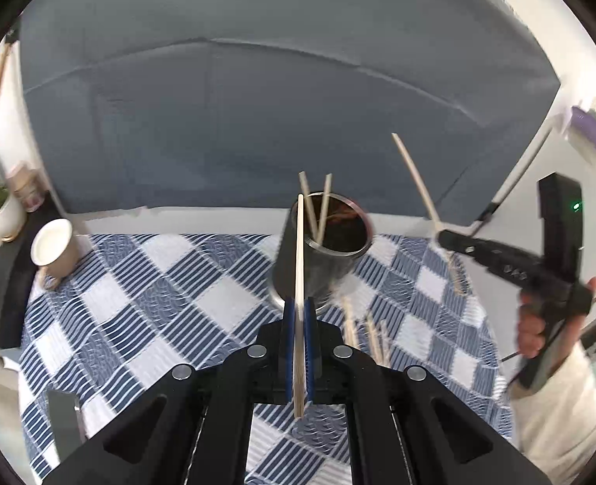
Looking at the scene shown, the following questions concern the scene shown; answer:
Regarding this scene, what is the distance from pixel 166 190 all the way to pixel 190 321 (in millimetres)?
241

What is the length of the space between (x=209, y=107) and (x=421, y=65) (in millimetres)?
332

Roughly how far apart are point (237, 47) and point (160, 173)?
0.811ft

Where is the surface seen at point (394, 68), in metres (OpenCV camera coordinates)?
(0.146, -0.262, 0.271)

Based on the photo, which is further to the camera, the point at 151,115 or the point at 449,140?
the point at 449,140

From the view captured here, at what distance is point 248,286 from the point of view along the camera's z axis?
37.6 centimetres

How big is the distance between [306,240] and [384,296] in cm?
25.2

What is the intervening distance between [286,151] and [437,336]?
0.44 metres

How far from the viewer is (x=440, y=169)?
0.45 metres

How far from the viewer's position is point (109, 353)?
0.788 ft

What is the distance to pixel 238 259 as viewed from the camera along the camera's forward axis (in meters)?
0.40

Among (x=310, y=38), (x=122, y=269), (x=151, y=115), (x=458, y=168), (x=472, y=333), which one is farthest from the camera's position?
(x=458, y=168)

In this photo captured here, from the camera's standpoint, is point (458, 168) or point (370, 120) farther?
point (458, 168)

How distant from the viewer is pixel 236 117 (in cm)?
31.1

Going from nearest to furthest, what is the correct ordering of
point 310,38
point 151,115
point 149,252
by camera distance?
point 310,38, point 151,115, point 149,252

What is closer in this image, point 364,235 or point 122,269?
point 364,235

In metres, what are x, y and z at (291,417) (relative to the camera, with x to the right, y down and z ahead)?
(-0.009, 0.236, 0.261)

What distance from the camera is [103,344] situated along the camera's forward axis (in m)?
0.24

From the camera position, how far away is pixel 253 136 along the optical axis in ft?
1.13

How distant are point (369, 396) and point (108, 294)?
40.6 cm

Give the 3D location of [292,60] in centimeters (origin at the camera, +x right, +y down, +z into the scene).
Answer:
(-0.7, -24.3, 25.4)

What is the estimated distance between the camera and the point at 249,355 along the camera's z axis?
0.08m

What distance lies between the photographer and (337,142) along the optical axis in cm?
37.6
